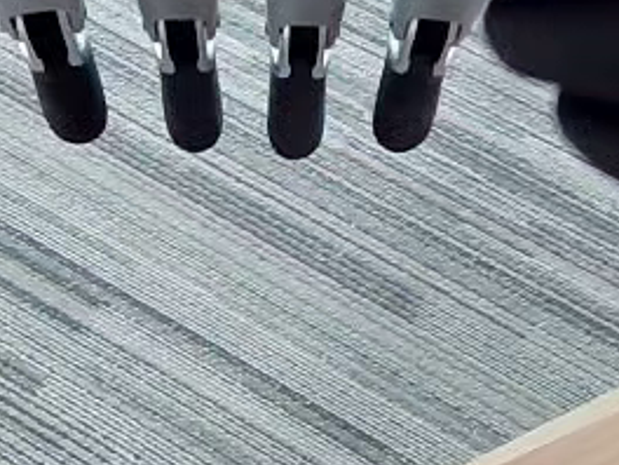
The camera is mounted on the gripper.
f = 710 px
camera to the point at (x=5, y=325) distance pls
(Unit: centimeters) A rough figure will do. Reply in plain English.
I'd estimate 51 cm.
Check which of the point at (x=268, y=388) and the point at (x=601, y=313) is farther from the camera. Reply in plain English.
The farther one is the point at (x=601, y=313).
Give the 3D distance separating the point at (x=5, y=325) and the point at (x=254, y=250). (Unit: centimeters) A rough figure will do. Reply in plain English.
Looks like 20 cm.
Depth of the point at (x=141, y=193) from the viewer, in centimeters? A rough figure will do. Reply in plain English.
60 cm, roughly.
what depth is the point at (x=254, y=250) at
(Unit: centimeters) A rough figure will do. Reply in plain English.
That's 59 cm.
Give me the depth of the point at (x=5, y=233). (Unit: centimeters) A rough figure will do. Reply in plain English.
55 cm or so.
Where along the depth axis is the point at (x=160, y=301), counting from the camera, in centimeters? A rough figure will do. Reply in plain English.
The depth is 55 cm.
